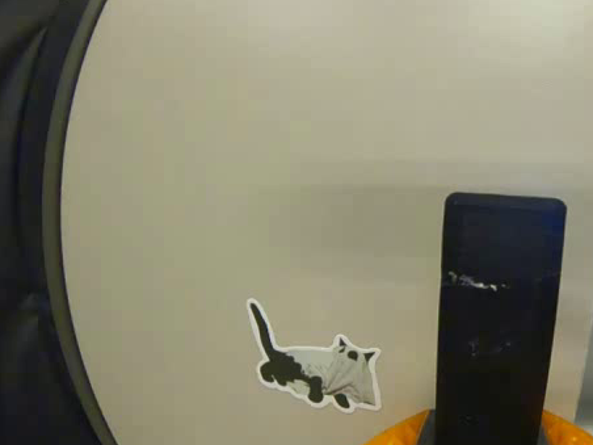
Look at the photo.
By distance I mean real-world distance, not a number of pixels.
Distance (the point at (245, 208), the point at (193, 173))	31 mm
Distance (the point at (264, 4), the point at (448, 433))	192 mm
Distance (the point at (147, 70), the point at (465, 317))	185 mm
the point at (147, 70) depth	187 mm
closer one (the point at (465, 317), the point at (264, 4))	the point at (465, 317)
which nearer the point at (245, 93) vs the point at (448, 433)	the point at (448, 433)
